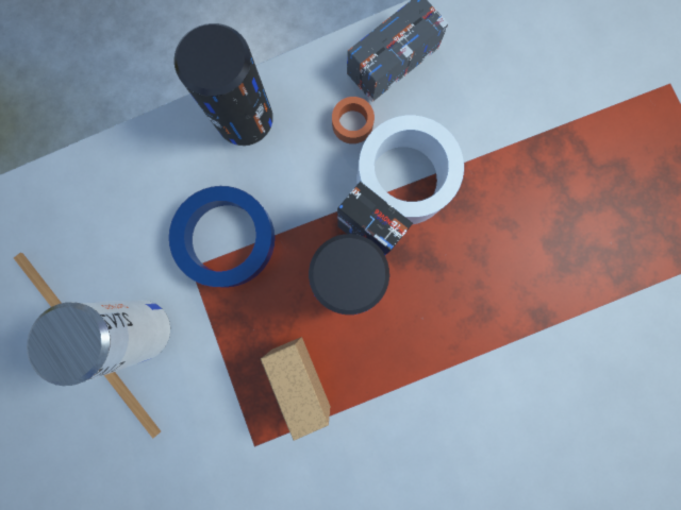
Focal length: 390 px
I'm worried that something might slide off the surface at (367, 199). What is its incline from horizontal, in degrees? 0°
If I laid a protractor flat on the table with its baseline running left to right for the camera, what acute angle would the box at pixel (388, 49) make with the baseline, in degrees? 40°
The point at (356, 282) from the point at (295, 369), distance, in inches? 4 inches
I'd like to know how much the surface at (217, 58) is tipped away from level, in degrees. 0°
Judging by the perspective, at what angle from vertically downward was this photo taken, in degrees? 6°
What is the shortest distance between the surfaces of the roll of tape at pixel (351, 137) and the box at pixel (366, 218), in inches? 3 inches
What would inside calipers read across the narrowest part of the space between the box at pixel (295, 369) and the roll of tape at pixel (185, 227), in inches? 3 inches
